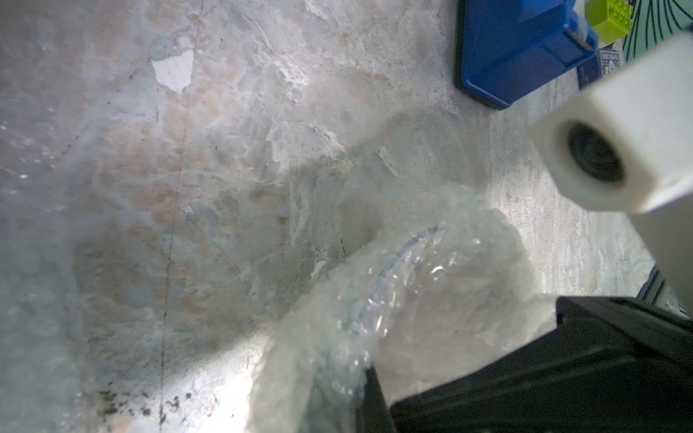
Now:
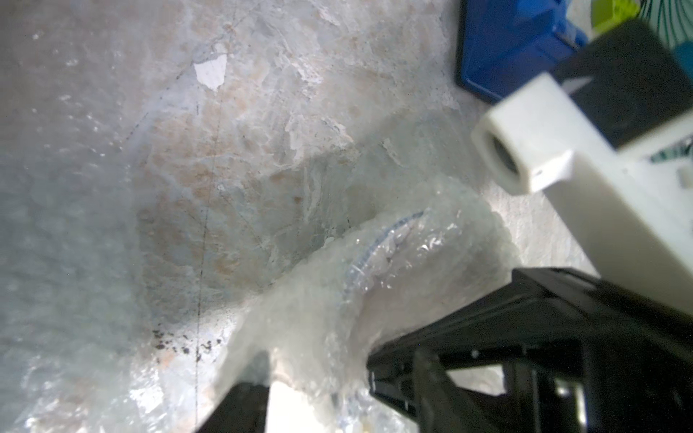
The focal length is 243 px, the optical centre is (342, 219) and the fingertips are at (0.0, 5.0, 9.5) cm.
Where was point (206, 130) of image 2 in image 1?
[169, 140]
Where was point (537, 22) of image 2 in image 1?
[545, 19]
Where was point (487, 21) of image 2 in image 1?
[489, 18]
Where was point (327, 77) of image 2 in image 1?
[315, 78]
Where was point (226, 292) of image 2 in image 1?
[197, 335]
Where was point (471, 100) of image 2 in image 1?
[471, 104]
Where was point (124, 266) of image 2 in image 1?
[55, 320]
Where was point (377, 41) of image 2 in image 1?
[370, 38]
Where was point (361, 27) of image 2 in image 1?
[352, 22]
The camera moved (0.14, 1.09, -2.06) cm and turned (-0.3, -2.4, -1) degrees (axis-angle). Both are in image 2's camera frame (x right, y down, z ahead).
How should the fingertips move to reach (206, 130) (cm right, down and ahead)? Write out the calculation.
In image 1: (169, 140)
Lens distortion: small
With the camera's turn undone = (169, 140) rotated by (0.3, 2.4, 1) degrees = (185, 138)
Disparity in x = 185 - 206 = -21 px
Pixels from centre = 185 - 342 = -157 px
Depth = (focal length · move right - pixels from centre · move ahead) / disparity = (243 · 0.14 - (-157) · (-2.06)) / (-21) = (34.02 - 323.42) / (-21) = -289.4 / (-21) = 13.8 cm
Right of the camera ≈ -7.7 cm
Down from the camera ≈ -4.8 cm
Offset = (right, down, depth) - fingertips = (-7.7, -4.8, 13.8) - (0.0, 5.0, 9.5) = (-7.7, -9.8, 4.3) cm
Between the fingers? no
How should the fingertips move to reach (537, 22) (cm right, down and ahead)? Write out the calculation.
In image 1: (545, 19)
Lens distortion: small
With the camera's turn undone = (545, 19) rotated by (0.3, 2.4, 1) degrees = (568, 13)
Disparity in x = 568 - 537 = 31 px
Pixels from centre = 568 - 342 = 226 px
Depth = (focal length · move right - pixels from centre · move ahead) / disparity = (243 · 0.14 - 226 · (-2.06)) / 31 = (34.02 - (-465.56)) / 31 = 499.58 / 31 = 16.1 cm
Right of the camera ≈ 13.0 cm
Down from the camera ≈ -12.3 cm
Offset = (right, down, depth) - fingertips = (13.0, -12.3, 16.1) - (0.0, 5.0, 9.5) = (13.0, -17.3, 6.6) cm
Between the fingers? no
